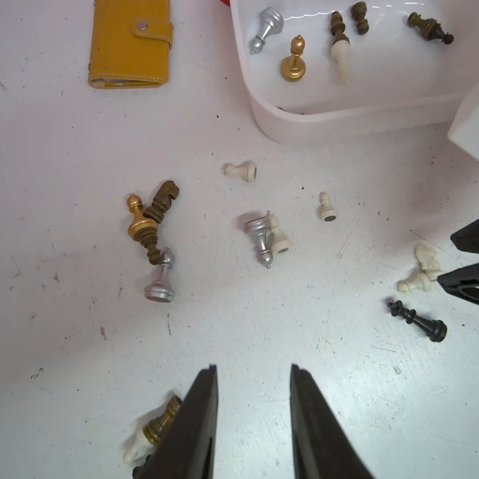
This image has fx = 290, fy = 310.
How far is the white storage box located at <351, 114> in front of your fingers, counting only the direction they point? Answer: Approximately 17.0 cm.
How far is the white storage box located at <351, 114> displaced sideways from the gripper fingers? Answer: 7.7 cm right.
